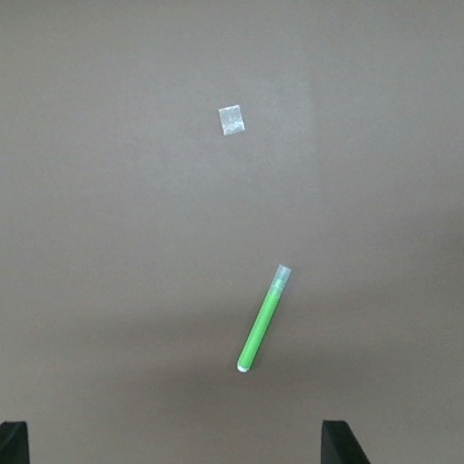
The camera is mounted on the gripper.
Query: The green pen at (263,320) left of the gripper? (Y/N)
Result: N
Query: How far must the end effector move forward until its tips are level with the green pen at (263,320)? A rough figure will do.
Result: 40 cm from the fingertips.
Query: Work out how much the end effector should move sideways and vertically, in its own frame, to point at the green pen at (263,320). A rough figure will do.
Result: It's 7 cm to the right and 6 cm down in the gripper's frame.
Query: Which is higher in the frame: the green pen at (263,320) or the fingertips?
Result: The green pen at (263,320) is higher in the frame.
